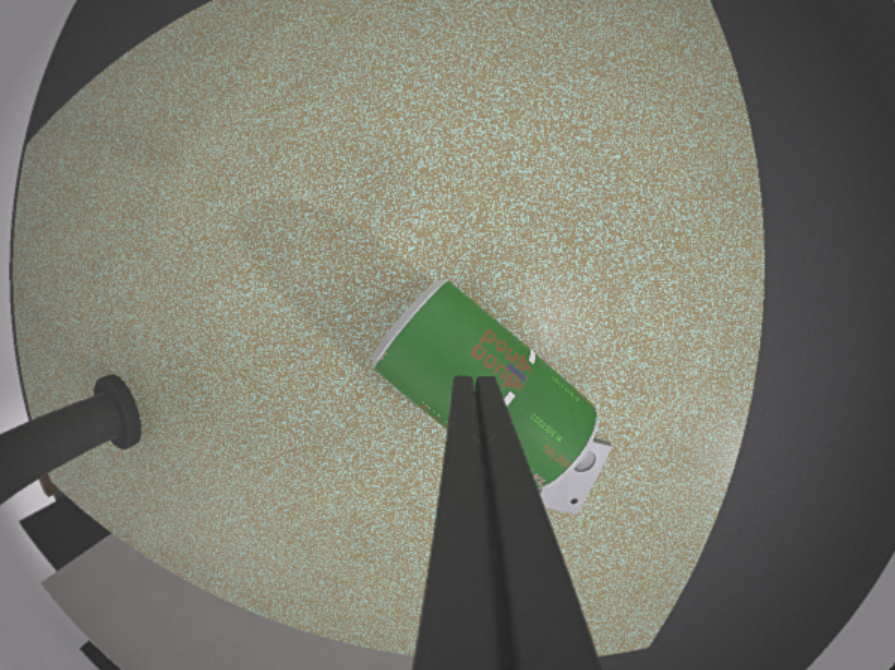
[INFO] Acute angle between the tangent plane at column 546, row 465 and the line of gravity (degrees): 82
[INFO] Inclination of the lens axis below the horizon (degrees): 79
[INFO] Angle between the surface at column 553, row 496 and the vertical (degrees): 90
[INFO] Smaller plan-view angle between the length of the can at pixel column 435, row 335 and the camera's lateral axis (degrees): 40
